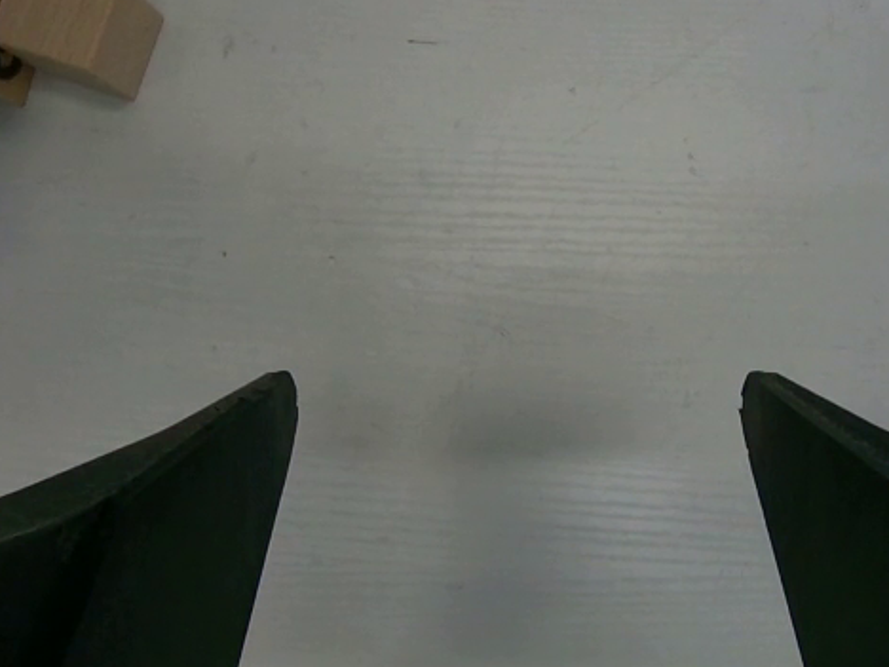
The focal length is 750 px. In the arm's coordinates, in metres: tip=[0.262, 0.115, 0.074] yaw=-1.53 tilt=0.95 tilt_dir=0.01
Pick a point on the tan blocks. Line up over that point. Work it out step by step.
Tan blocks: at (84, 19)
Going straight down, the gripper lands at: (514, 361)
Error right in the picture ≈ -0.124 m
Error up in the picture ≈ 0.097 m
Picture right, in the arm's axes = (cos(yaw), sin(yaw)) = (cos(-1.53), sin(-1.53)) = (0.041, -0.999)
Picture up, in the arm's axes = (-sin(yaw), cos(yaw)) = (0.999, 0.041)
Move = error right * picture right + error up * picture up = -0.124 * (0.041, -0.999) + 0.097 * (0.999, 0.041) = (0.092, 0.128) m
Target = tip + move = (0.262, 0.115) + (0.092, 0.128) = (0.354, 0.243) m
Length of the move = sqrt(0.092^2 + 0.128^2) = 0.158 m
Lined up before the move (within 0.02 m)? 0.158 >= 0.02, so no
